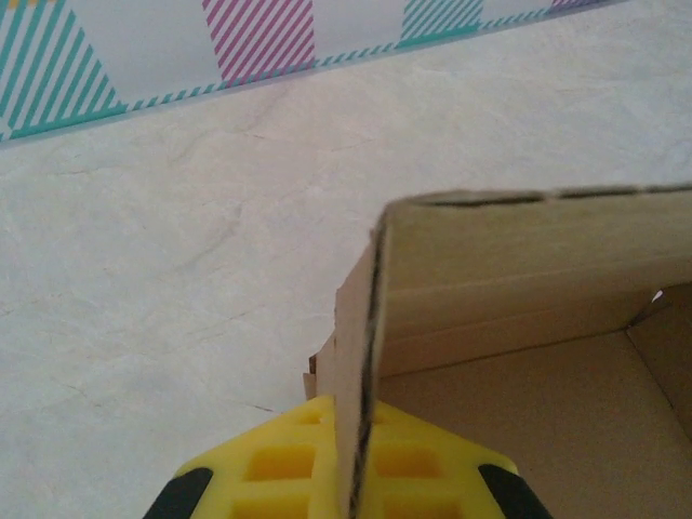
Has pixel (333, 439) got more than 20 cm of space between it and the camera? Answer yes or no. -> No
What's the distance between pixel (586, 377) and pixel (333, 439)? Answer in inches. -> 10.4
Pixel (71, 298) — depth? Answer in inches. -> 10.3
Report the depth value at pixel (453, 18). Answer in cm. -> 40.9
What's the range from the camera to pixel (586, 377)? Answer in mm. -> 276
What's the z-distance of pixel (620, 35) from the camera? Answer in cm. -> 40.6
